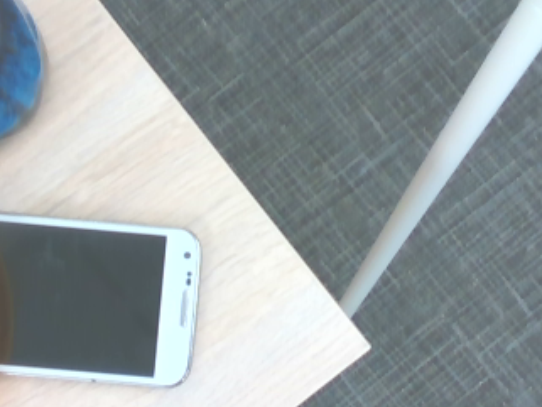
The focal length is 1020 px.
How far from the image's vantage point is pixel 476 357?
3.691ft

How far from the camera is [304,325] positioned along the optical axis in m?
0.433

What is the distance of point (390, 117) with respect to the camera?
3.846 feet

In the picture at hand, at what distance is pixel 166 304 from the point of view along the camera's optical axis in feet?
1.396

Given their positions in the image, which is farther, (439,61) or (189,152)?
(439,61)

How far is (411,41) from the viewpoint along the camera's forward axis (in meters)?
1.181

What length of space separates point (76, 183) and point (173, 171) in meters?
0.042

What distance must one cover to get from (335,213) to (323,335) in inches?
28.74

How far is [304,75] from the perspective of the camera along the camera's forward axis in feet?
3.858

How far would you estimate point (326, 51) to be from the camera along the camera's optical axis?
1.179 m

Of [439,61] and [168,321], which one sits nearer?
[168,321]

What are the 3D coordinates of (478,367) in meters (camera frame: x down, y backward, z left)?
(0.179, -1.124, -0.227)

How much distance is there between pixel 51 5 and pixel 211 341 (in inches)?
6.34

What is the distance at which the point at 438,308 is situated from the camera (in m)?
1.132

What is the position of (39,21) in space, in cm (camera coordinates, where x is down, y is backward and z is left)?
(-7.9, -44.5, 10.0)

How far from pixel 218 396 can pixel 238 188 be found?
8.9cm

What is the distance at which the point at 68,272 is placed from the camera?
0.426 m

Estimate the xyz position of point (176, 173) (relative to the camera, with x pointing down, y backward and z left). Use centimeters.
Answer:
(-1.3, -43.9, 4.1)

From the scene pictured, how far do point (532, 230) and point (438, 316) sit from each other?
142 mm

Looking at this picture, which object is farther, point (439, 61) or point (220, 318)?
point (439, 61)

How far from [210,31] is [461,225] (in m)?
0.360
